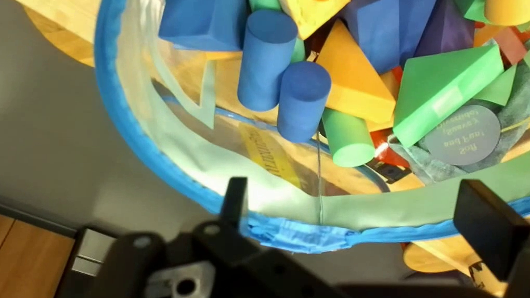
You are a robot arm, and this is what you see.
Operator: From the camera's view, is the claim 'the cylinder located at (270,37) is not left of the orange block located at (360,94)' mistaken?
Robot: yes
Operator: After a horizontal flip of the image, would the cylinder located at (270,37) sit on the left side of the orange block located at (360,94)?
Robot: no
